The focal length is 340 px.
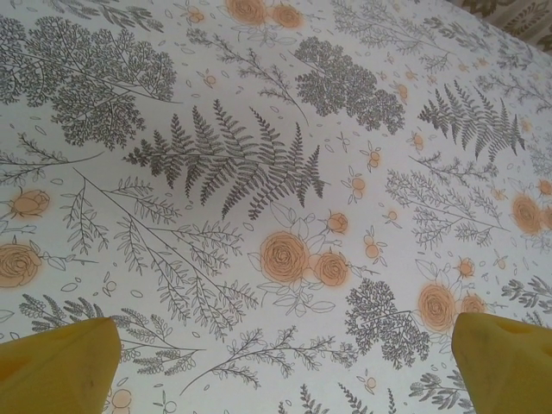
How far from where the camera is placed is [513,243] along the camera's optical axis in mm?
346

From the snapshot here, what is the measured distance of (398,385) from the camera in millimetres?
260

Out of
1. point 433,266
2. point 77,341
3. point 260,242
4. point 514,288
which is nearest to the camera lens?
point 77,341

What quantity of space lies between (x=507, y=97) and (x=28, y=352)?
0.513 meters

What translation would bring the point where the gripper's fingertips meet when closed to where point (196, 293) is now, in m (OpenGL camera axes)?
(-0.059, -0.025, -0.137)

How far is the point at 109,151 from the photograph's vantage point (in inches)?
9.39

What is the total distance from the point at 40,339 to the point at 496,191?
409mm

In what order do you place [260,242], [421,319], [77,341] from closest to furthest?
[77,341]
[260,242]
[421,319]

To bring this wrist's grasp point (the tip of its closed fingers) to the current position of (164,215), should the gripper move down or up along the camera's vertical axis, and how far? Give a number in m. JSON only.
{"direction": "up", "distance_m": 0.029}

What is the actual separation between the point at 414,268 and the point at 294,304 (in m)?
0.119

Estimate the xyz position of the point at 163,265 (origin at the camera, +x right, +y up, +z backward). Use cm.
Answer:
(-7.9, -3.9, -22.9)

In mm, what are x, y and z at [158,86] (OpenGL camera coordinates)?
(-96, 96, -265)

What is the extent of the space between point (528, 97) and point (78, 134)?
0.514 meters

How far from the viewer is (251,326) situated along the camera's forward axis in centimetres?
23.7

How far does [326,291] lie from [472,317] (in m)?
0.181

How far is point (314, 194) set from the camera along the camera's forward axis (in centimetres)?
28.4

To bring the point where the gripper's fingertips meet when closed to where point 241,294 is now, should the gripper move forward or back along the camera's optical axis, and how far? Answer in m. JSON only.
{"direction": "forward", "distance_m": 0.147}

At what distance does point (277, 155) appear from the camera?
11.13 inches

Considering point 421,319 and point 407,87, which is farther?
point 407,87

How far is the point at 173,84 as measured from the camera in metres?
0.270

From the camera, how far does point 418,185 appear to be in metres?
0.326

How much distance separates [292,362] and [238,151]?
16.5cm

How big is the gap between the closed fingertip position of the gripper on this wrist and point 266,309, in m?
0.155

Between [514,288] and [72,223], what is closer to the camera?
[72,223]

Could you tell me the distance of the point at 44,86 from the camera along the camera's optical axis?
23.6 cm

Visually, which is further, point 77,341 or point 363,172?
point 363,172

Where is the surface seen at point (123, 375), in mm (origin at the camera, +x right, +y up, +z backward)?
(-95, -103, -203)
